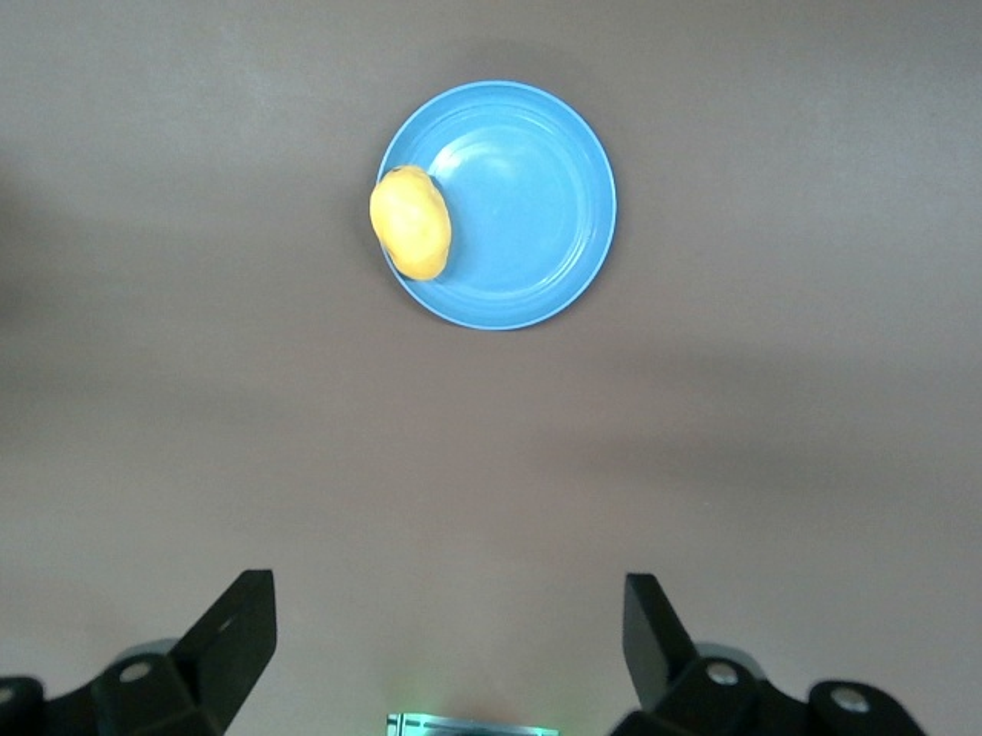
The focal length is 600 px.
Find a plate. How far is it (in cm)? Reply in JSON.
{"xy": [530, 200], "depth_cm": 50.8}
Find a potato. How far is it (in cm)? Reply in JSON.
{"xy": [411, 224], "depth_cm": 45.4}
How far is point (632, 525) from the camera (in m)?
0.59
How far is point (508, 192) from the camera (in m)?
0.51
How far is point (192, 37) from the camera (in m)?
0.48
